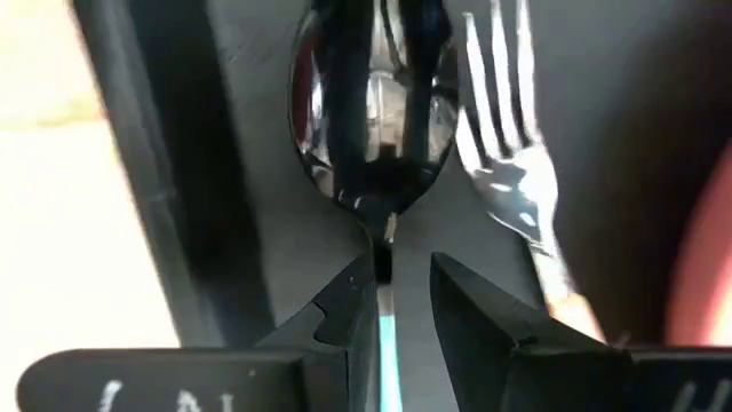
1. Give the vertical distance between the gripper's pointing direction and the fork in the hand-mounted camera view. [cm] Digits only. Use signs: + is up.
3
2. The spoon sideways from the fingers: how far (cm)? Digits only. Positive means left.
1
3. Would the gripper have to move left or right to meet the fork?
right
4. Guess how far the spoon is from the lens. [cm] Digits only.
8
